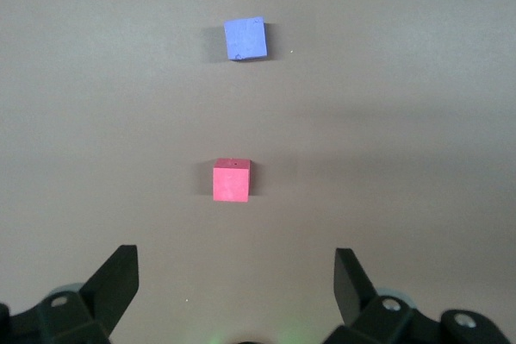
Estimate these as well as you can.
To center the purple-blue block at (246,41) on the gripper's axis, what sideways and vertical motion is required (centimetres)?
Move the gripper 0.7cm to the left and 18.4cm up.
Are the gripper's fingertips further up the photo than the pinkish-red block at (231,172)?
No.
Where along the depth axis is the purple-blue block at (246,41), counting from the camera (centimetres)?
Looks like 51.9cm.
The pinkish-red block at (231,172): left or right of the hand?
Confirmed: left.
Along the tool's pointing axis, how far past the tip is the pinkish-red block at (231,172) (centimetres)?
40.0cm more.
